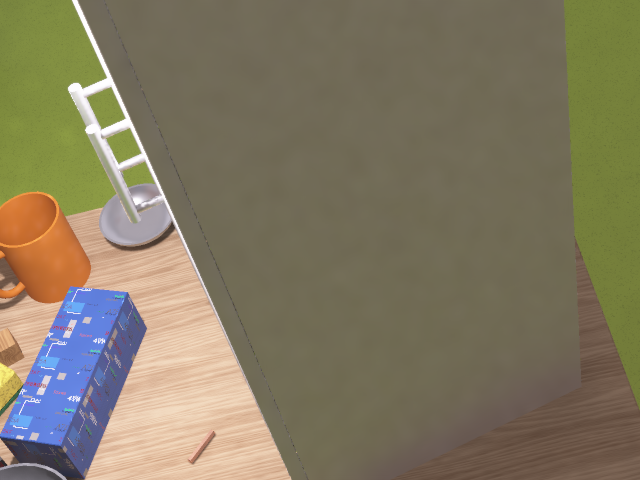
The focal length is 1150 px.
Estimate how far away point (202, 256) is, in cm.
84.7
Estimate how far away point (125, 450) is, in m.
1.244
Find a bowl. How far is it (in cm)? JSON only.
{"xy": [134, 233], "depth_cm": 144.1}
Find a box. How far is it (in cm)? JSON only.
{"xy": [75, 381], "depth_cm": 122.4}
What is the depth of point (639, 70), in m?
2.322
